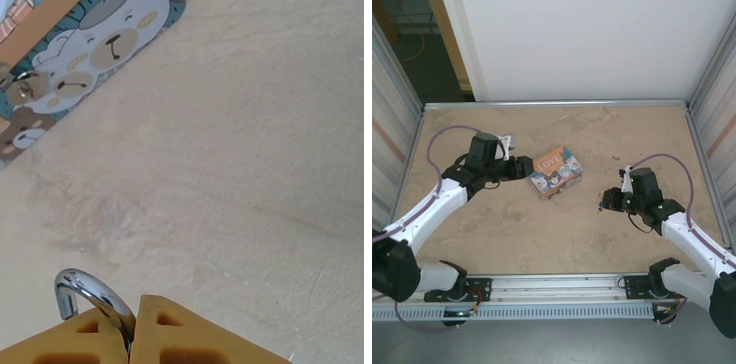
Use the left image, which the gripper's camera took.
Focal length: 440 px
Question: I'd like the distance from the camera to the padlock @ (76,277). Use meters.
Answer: 0.084

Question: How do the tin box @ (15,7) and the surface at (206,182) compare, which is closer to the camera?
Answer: tin box @ (15,7)

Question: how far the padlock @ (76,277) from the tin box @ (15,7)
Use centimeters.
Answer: 13.9

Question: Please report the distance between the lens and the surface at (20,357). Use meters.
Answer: 0.068

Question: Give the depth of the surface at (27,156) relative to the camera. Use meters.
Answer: 0.268

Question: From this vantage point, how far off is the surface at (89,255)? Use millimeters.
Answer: 237

